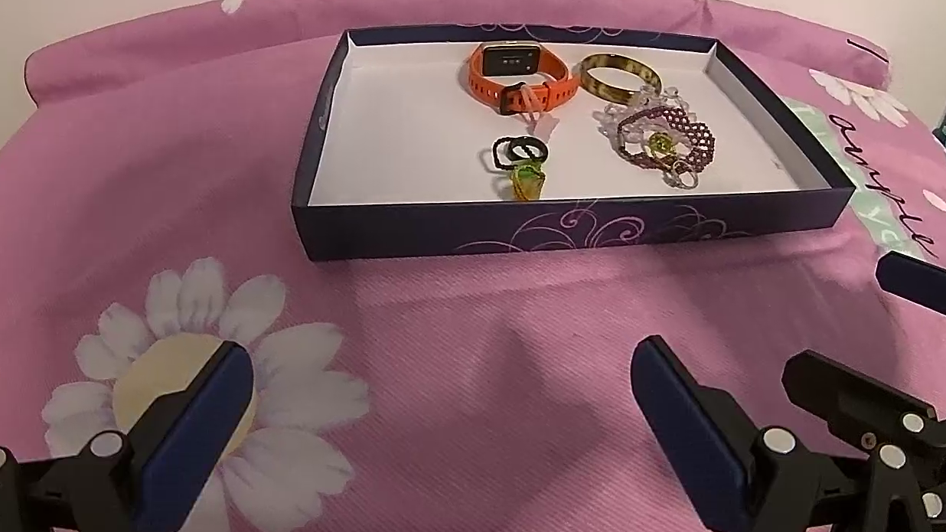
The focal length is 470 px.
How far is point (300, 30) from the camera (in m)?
0.370
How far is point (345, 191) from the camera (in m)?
0.232
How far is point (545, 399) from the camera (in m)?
0.155
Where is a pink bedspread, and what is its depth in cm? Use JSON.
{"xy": [450, 499], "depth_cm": 12.9}
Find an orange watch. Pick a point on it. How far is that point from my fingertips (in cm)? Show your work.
Where the fingertips would meet: pixel (439, 333), depth ≈ 13.1 cm
Orange watch: pixel (493, 57), depth ≈ 30.6 cm
Forward = object depth - fingertip depth = 30.6 - 13.1 = 17.5 cm
Right of the fingertips ≈ 3.6 cm
Down from the fingertips ≈ -13.9 cm
Distance = √(forward² + right² + down²) = √(17.5² + 3.6² + (-13.9)²) = 22.6 cm
